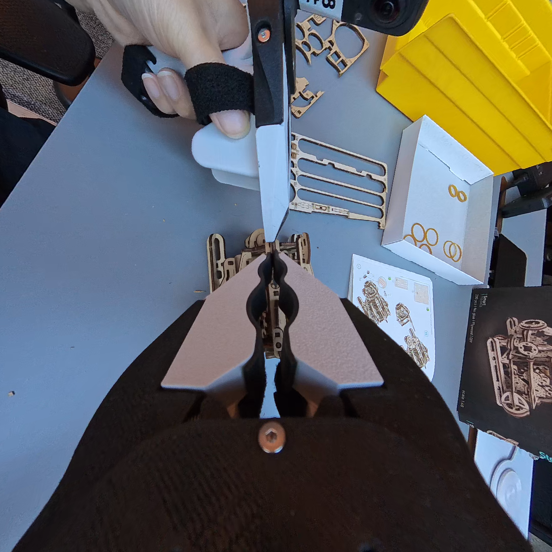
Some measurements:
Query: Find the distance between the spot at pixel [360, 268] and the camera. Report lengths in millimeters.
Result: 284 millimetres.
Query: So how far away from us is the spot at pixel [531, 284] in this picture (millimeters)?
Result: 456 millimetres.
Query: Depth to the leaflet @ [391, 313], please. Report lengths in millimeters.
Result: 290 millimetres.
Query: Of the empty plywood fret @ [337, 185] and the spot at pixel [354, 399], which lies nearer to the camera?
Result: The spot at pixel [354, 399].
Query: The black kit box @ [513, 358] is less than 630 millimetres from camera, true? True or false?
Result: True.
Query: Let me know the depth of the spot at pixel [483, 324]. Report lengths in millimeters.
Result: 344 millimetres.
